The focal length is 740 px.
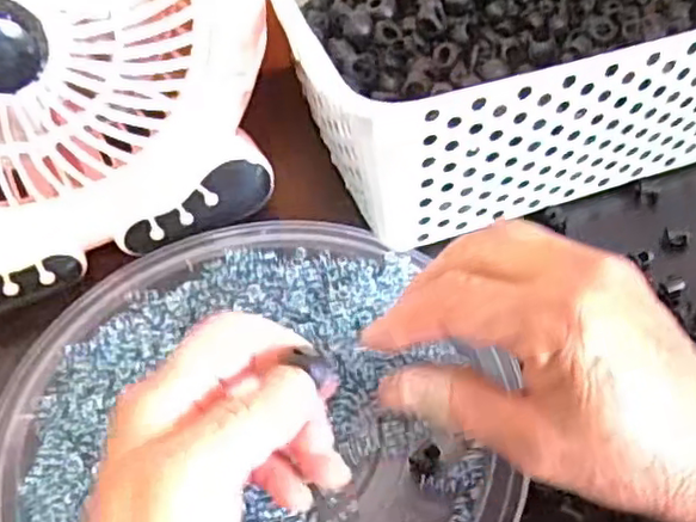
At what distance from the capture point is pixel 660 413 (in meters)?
0.222

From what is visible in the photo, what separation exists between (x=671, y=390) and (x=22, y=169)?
309 mm

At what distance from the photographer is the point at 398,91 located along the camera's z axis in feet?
1.309

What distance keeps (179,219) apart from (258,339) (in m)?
0.168

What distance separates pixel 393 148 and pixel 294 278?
0.095 m

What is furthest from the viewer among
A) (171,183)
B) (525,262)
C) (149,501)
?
(171,183)

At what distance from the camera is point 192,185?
1.340ft

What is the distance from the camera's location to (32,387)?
1.181 ft

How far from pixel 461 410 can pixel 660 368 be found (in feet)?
0.220

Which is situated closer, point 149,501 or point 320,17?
point 149,501

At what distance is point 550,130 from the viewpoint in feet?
1.174

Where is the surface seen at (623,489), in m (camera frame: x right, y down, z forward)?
(0.089, 0.074, 0.225)

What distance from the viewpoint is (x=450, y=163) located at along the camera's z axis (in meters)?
0.358

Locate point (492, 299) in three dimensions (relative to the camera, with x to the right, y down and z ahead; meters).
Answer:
(0.046, 0.012, 0.230)

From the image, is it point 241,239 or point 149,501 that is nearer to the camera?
point 149,501

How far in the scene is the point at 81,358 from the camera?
0.369 meters

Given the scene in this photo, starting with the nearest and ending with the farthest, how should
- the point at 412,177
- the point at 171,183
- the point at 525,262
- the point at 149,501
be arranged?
1. the point at 149,501
2. the point at 525,262
3. the point at 412,177
4. the point at 171,183

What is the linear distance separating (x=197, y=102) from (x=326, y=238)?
0.314ft

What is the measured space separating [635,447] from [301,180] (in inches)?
11.31

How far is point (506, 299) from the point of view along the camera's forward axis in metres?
0.228

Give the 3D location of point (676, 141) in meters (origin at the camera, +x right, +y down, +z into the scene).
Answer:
(0.189, -0.068, 0.411)

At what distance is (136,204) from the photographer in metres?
0.402

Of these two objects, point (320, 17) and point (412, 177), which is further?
point (320, 17)
